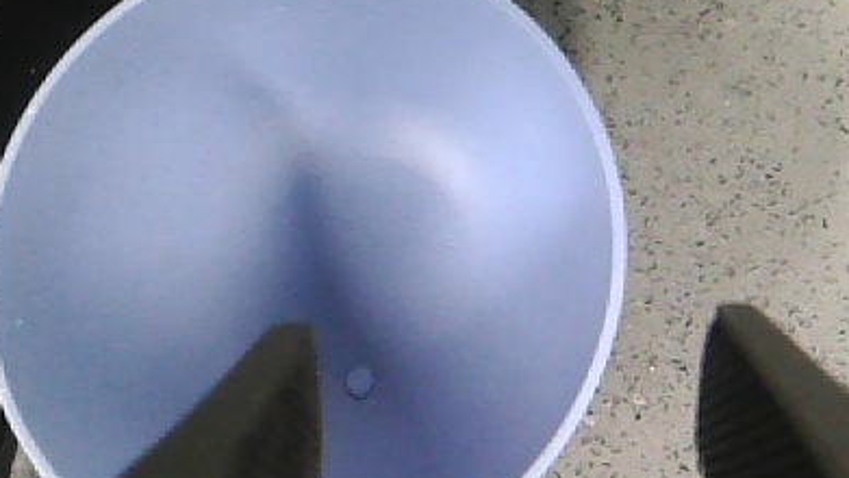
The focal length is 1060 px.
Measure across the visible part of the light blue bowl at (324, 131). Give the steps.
Physical size ~ 14.8 cm
Edge pixels: (13, 139), (601, 365)
Size in the image = sqrt((601 - 13)**2 + (365 - 139)**2) = 630 px
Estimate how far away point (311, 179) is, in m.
0.308
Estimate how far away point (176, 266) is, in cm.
29.7
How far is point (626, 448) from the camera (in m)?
0.295
